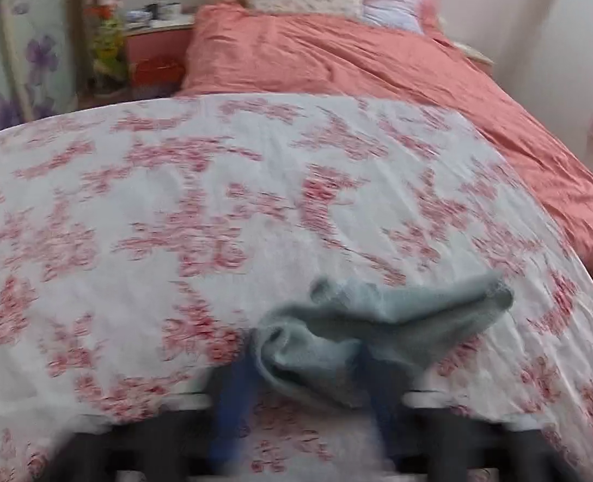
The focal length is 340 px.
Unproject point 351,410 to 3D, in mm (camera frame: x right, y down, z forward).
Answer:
(21, 65, 115)

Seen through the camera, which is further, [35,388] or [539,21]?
[539,21]

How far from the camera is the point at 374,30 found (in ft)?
5.095

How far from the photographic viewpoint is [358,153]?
23.0cm

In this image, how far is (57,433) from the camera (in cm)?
9.1

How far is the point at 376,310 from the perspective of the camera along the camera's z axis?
0.416ft

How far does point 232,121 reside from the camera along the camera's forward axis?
0.242 m

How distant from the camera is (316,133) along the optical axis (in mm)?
242

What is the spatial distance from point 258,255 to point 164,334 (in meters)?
0.059

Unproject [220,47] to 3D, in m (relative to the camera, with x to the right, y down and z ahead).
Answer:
(-0.296, -0.749, 1.122)

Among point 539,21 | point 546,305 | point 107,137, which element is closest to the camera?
point 546,305

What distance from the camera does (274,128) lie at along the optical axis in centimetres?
24.0

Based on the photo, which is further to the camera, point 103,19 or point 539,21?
point 539,21

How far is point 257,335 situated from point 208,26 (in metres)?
1.673

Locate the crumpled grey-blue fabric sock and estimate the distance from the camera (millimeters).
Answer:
(353, 330), 123 millimeters

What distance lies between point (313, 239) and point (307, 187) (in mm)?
42

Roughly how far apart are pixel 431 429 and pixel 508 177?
256 mm

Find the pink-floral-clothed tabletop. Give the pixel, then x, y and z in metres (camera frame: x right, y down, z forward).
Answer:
(92, 226), at (-0.112, -0.009, 0.161)

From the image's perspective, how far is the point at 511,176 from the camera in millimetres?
248
